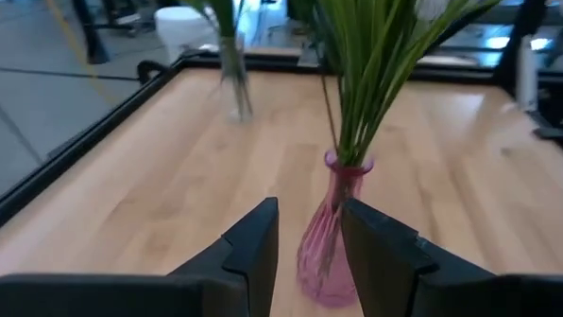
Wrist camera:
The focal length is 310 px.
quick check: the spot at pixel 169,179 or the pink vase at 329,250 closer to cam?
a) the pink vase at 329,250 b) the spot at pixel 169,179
a
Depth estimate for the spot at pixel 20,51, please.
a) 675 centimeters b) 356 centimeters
b
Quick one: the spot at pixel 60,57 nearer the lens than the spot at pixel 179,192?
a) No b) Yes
a
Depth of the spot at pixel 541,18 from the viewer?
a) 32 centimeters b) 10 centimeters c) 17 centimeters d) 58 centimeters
d
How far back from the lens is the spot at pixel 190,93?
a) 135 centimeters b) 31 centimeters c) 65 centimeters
c
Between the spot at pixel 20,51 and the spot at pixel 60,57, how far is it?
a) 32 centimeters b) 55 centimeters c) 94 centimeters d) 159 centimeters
b
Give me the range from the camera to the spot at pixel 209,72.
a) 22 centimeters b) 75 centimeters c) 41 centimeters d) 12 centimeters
b
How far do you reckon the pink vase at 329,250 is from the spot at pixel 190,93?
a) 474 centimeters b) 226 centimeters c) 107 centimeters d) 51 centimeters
d
